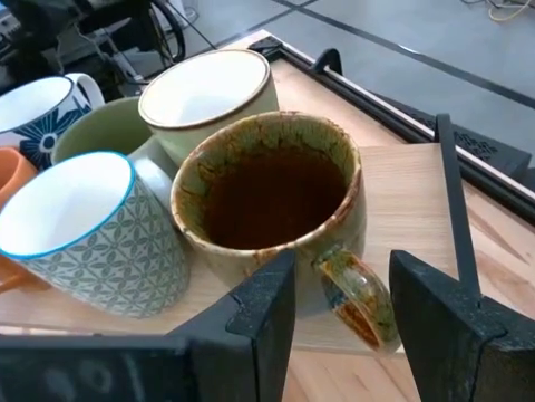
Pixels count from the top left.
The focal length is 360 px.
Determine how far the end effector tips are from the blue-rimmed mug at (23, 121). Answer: about 290 mm
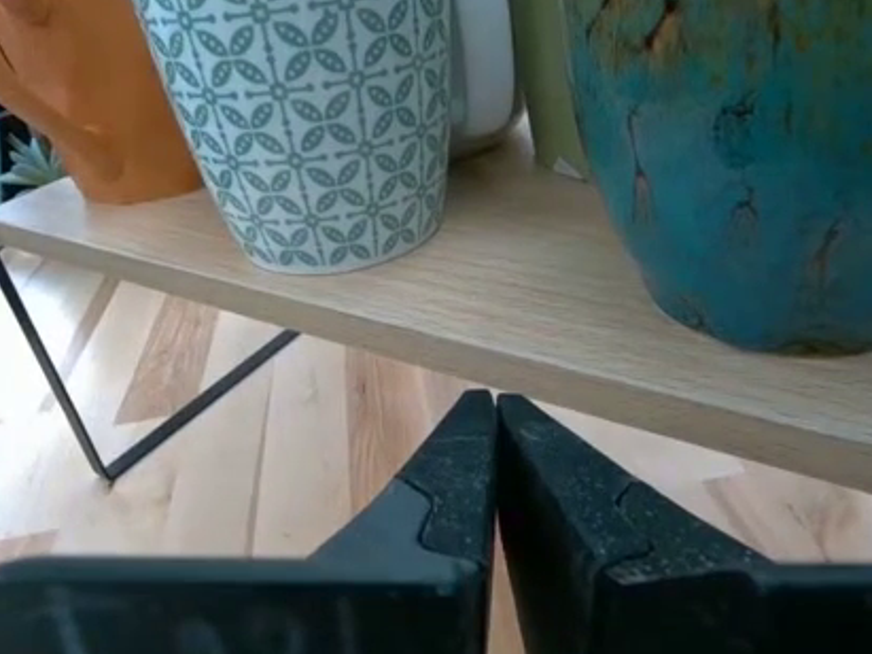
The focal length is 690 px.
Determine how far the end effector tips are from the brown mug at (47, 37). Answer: about 180 mm
